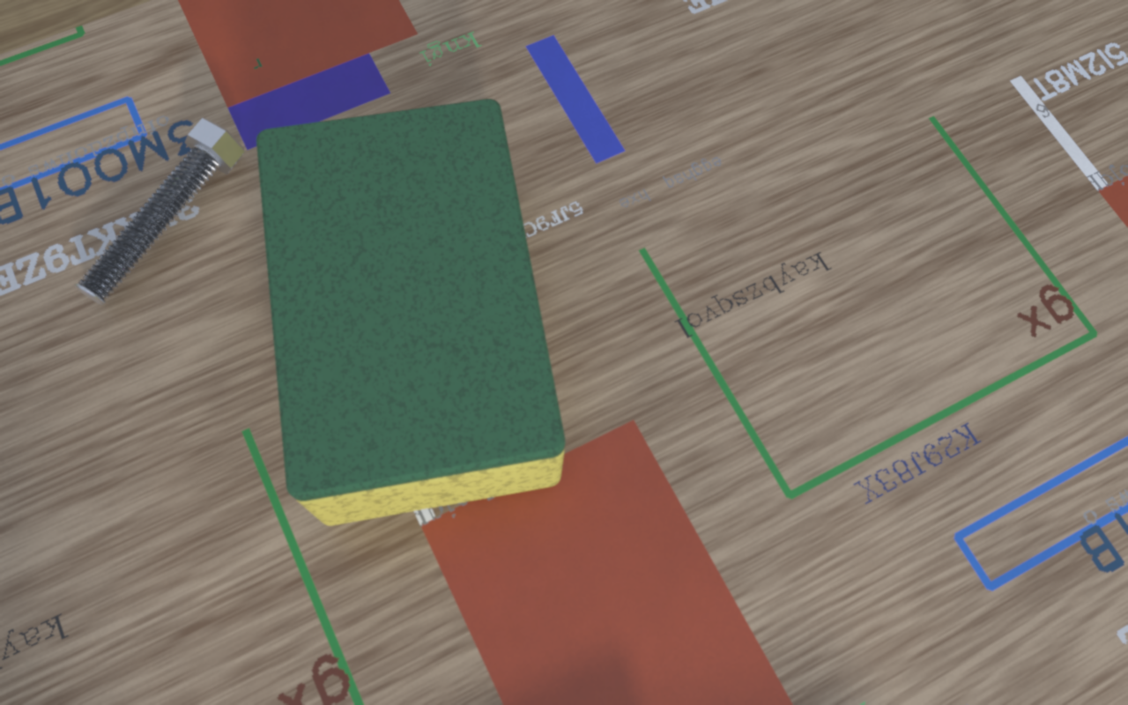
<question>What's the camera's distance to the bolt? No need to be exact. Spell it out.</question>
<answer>Twenty-eight centimetres.</answer>
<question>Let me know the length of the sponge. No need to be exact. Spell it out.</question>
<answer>Eleven centimetres.</answer>
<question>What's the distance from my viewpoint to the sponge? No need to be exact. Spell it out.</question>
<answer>Twenty-four centimetres.</answer>
